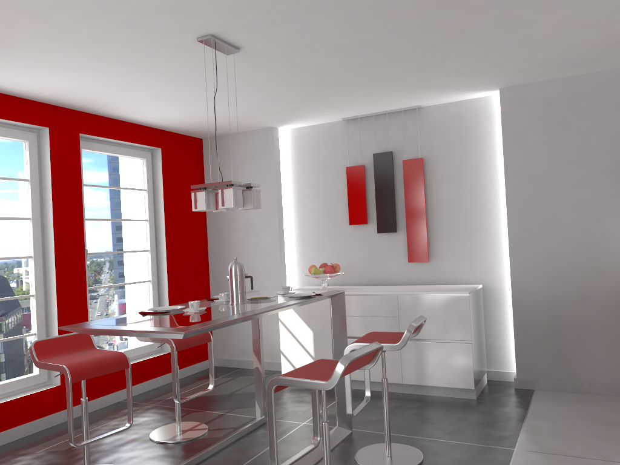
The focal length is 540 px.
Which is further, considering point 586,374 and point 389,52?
point 586,374

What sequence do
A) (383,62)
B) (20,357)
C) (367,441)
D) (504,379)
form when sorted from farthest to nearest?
(504,379) > (20,357) > (383,62) > (367,441)

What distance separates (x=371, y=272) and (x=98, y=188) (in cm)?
275

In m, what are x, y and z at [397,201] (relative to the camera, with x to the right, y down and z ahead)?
(0.87, -0.30, 5.32)

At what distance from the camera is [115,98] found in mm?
4356

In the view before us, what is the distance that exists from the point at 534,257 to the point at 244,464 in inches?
114

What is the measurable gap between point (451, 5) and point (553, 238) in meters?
2.39

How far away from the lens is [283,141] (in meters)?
5.91

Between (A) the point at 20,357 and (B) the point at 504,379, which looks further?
(B) the point at 504,379

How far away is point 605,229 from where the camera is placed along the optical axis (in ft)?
14.1

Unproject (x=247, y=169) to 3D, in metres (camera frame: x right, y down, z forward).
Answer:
(-0.68, -0.69, 5.89)

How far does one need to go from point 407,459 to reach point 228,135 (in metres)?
3.99

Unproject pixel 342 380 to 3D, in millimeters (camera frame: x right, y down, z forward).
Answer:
(228, 1042, 3780)

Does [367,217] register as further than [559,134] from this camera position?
Yes

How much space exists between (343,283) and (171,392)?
6.56 feet

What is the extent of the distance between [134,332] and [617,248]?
374 cm

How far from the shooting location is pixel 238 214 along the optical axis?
19.5ft

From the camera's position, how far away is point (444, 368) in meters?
4.44

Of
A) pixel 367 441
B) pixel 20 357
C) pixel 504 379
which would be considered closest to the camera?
pixel 367 441

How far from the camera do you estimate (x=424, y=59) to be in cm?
379

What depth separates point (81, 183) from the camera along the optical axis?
465 cm

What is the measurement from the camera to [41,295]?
4375 millimetres

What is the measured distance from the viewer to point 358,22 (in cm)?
308
